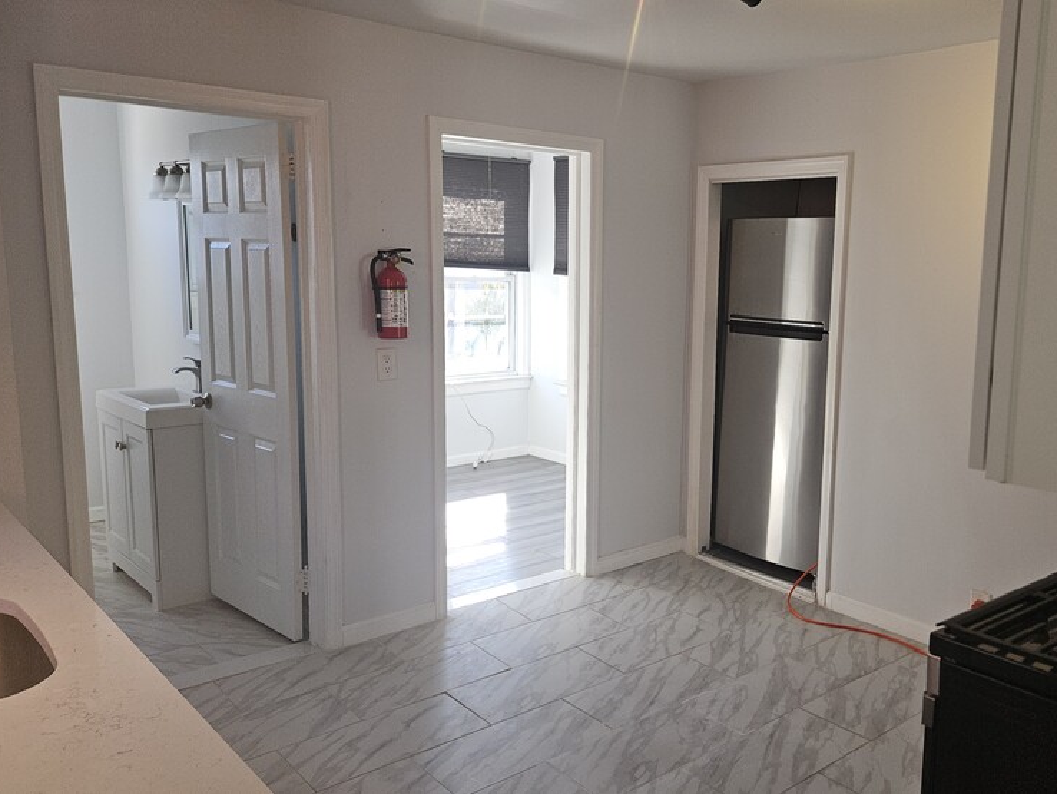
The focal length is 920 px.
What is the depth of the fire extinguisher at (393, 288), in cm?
356.2
